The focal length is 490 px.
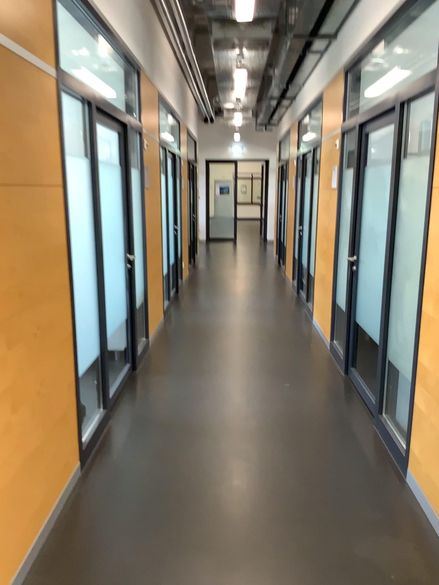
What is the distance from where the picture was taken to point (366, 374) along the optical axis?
161 inches

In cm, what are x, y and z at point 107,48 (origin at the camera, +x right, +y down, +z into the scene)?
(-77, -168, 335)

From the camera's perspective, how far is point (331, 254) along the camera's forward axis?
4839mm

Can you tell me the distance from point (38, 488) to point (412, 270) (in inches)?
88.2

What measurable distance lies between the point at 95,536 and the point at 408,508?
1513 millimetres

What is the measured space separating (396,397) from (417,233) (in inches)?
39.3

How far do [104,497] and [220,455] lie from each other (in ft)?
2.36

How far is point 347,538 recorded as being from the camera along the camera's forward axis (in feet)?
7.39

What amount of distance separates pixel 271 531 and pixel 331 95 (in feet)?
12.8

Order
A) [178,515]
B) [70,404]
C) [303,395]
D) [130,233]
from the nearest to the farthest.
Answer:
[178,515] < [70,404] < [303,395] < [130,233]

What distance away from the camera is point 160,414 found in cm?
347

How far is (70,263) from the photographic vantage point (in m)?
2.59

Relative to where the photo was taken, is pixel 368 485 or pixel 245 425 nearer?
pixel 368 485

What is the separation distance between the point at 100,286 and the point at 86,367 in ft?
2.53

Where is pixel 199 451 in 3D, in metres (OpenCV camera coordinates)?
(-0.12, 0.96, 2.98)

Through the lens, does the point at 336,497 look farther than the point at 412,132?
No

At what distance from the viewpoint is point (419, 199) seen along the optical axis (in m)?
2.71

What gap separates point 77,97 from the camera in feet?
8.72

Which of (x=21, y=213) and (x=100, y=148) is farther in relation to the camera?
(x=100, y=148)

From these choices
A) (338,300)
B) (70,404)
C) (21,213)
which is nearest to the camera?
(21,213)

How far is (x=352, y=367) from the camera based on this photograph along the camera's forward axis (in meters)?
4.32

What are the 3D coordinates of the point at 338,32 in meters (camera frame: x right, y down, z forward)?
(1.08, -2.36, 4.43)

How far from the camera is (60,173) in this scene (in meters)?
2.39
